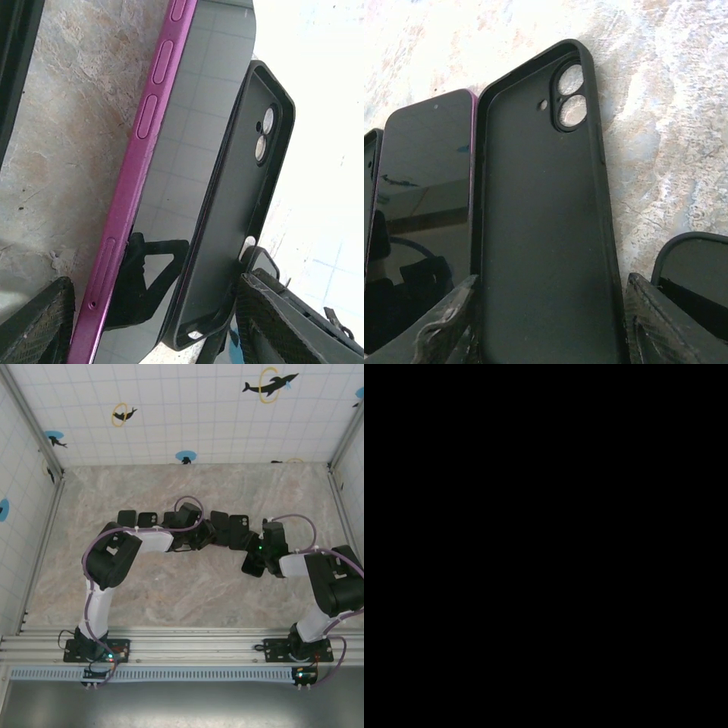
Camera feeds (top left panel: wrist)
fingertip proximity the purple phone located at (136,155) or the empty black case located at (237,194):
the purple phone
